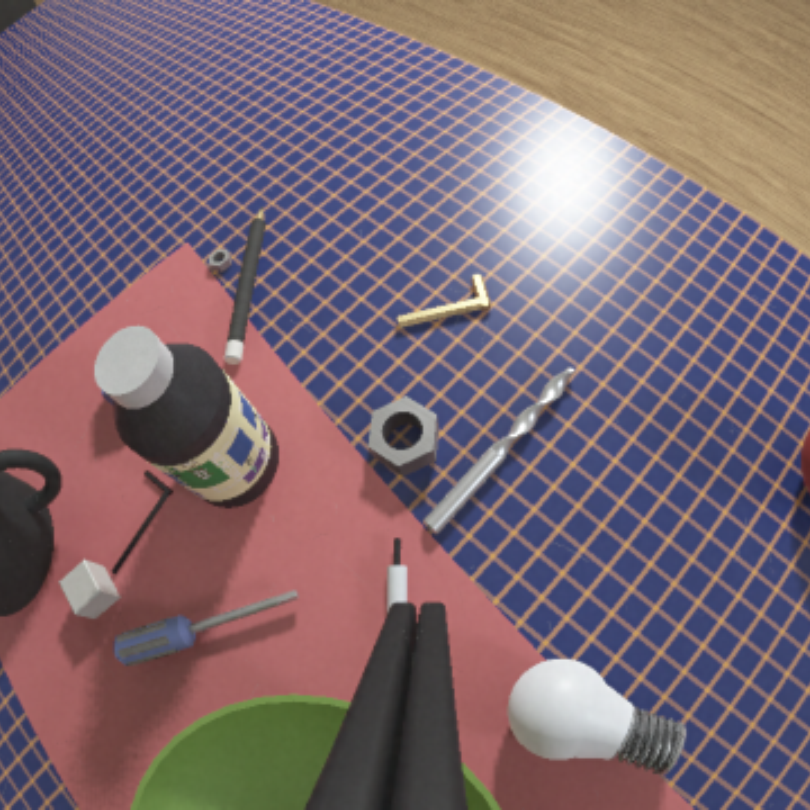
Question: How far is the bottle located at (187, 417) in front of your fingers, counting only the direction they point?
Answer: 10.5 centimeters

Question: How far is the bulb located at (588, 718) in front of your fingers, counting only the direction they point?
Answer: 6.8 centimeters

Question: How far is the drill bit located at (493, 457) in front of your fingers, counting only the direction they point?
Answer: 17.0 centimeters

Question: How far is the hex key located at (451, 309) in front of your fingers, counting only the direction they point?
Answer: 22.7 centimeters

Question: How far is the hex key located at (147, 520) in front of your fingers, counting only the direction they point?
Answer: 16.1 centimeters

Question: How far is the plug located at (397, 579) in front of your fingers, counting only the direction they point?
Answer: 13.6 centimeters

